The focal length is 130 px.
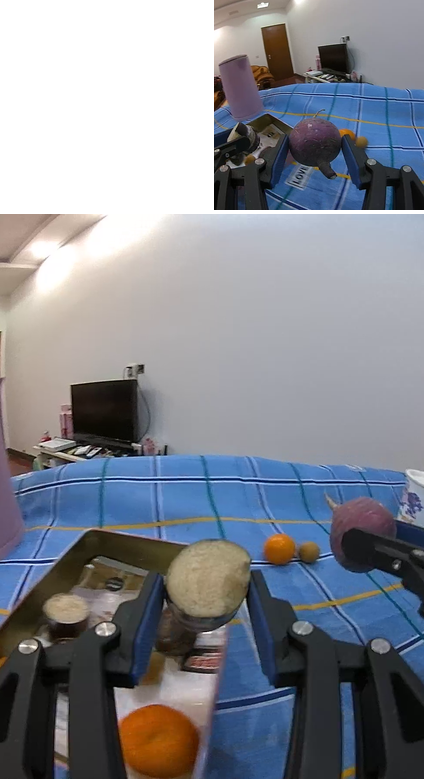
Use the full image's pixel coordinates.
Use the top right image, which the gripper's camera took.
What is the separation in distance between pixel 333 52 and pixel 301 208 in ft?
6.546

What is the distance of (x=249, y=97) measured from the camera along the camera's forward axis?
398mm

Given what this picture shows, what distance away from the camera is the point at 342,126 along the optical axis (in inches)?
11.73

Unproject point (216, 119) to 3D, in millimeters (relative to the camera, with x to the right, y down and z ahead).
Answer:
(-420, 60, 391)

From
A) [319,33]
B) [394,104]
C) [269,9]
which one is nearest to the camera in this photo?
[394,104]

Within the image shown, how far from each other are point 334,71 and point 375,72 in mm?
754

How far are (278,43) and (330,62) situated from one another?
2849 millimetres

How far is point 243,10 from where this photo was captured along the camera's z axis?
2.623m

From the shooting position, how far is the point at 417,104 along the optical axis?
269mm

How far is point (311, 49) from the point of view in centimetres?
276.7

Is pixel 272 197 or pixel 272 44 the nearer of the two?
pixel 272 197

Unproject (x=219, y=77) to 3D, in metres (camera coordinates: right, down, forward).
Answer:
(-3.147, -0.873, 3.007)

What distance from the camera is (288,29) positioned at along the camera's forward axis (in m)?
3.803

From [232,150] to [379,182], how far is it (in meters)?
0.147

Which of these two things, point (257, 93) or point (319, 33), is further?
point (319, 33)

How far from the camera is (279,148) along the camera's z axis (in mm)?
93

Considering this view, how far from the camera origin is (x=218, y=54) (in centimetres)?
298.1
